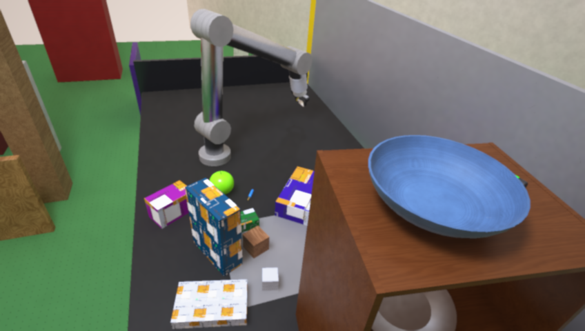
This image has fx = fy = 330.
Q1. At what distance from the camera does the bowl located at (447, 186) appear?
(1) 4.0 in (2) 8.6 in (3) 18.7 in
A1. (3) 18.7 in

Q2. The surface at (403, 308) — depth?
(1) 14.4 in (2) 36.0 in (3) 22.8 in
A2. (3) 22.8 in

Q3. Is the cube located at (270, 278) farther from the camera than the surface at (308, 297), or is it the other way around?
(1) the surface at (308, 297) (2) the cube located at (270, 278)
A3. (2) the cube located at (270, 278)

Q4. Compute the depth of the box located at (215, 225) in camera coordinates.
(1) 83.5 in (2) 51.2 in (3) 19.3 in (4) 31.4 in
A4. (4) 31.4 in

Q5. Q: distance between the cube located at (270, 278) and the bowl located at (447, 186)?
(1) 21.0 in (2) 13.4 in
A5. (1) 21.0 in

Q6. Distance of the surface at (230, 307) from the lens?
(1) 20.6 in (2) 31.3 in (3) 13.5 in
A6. (2) 31.3 in

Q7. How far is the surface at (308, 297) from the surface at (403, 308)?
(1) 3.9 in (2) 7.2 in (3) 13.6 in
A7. (2) 7.2 in

